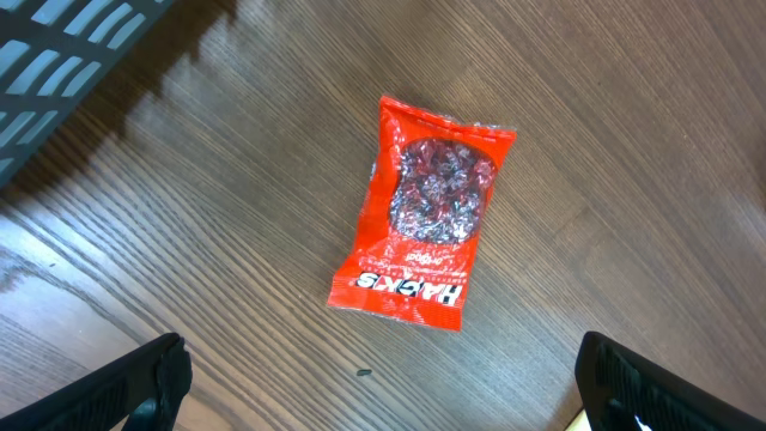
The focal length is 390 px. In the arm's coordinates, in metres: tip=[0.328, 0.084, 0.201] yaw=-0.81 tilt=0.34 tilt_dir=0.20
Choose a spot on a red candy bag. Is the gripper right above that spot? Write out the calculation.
Red candy bag: pixel (400, 280)
Going straight down, the gripper lands at: (332, 214)
Gap right in the image ≈ 0.050 m
Gap up in the image ≈ -0.049 m
Image right, in the arm's axes = (cos(yaw), sin(yaw)) = (cos(-0.81), sin(-0.81)) = (0.689, -0.724)
Image up, in the arm's axes = (-sin(yaw), cos(yaw)) = (0.724, 0.689)
Move = gap right × image right + gap up × image up = 0.050 × (0.689, -0.724) + (-0.049) × (0.724, 0.689) = (-0.001, -0.070) m
Goal = tip + move = (0.328, 0.084) + (-0.001, -0.070) = (0.327, 0.014) m
Length of the move = √((-0.001)² + (-0.070)²) = 0.070 m
Lined up (within 0.02 m)? 0.070 ≥ 0.02, so no
